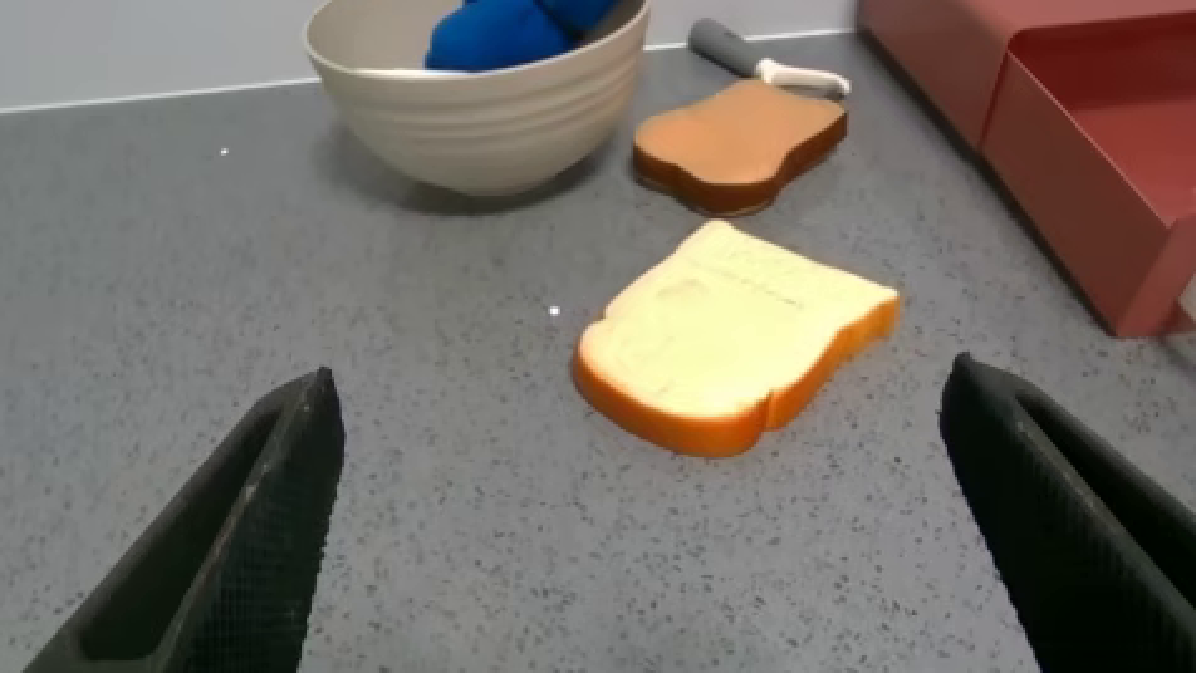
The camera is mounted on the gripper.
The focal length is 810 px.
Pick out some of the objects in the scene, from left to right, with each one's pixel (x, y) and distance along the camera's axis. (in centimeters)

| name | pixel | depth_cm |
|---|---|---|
| knife with gray handle | [709, 38] | 60.6 |
| white bread slice | [722, 342] | 36.0 |
| brown bread slice | [729, 151] | 46.9 |

